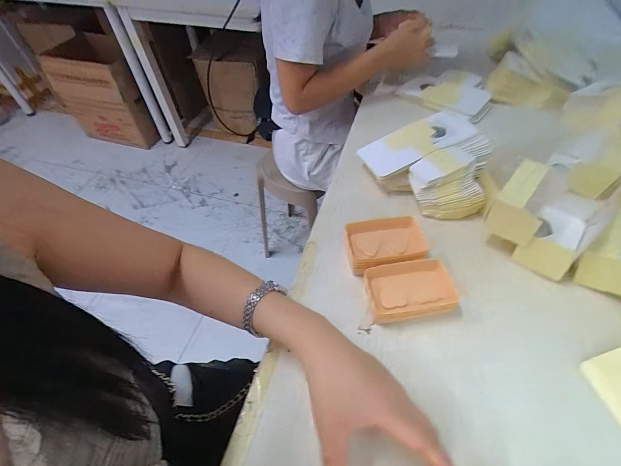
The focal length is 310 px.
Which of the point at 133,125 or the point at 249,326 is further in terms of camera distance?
the point at 133,125

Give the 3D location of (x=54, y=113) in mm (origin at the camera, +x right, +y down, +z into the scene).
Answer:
(-1750, -816, 2139)

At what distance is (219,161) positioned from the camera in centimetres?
171.9

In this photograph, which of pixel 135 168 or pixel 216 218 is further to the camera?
pixel 135 168

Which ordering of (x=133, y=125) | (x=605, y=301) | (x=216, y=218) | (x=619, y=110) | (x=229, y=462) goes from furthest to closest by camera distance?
(x=133, y=125) → (x=216, y=218) → (x=619, y=110) → (x=605, y=301) → (x=229, y=462)

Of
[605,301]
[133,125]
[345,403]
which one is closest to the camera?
[345,403]

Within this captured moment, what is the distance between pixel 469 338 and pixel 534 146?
29.0cm

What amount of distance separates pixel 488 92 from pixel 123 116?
1.81 m

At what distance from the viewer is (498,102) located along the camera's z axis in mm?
666

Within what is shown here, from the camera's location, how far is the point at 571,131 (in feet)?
1.91

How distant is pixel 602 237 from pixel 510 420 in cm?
24.1

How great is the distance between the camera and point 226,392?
0.47 m

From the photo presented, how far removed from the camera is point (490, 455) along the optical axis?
0.30 metres

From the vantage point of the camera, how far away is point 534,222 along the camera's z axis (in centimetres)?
37.2

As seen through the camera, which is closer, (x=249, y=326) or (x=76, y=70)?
(x=249, y=326)

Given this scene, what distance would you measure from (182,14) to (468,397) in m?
1.48

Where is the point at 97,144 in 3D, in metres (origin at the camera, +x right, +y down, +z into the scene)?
(-1.403, -0.580, 2.054)

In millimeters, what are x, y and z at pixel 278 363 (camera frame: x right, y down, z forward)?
(-36, 149, 357)

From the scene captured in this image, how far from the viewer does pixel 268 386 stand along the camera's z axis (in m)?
0.35

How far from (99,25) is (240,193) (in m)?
1.23

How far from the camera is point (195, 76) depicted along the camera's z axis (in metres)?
1.93

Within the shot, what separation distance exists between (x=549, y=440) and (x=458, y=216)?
0.29 m

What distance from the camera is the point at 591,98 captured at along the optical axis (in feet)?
1.98
